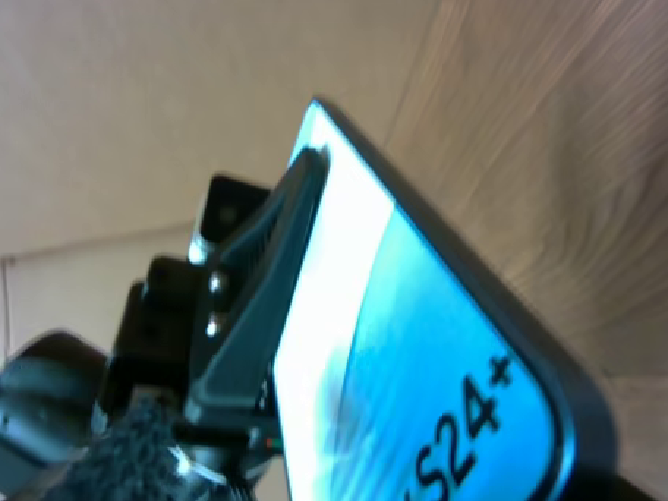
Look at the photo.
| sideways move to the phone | Right: 0.014 m |
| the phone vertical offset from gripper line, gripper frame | Up: 0.024 m |
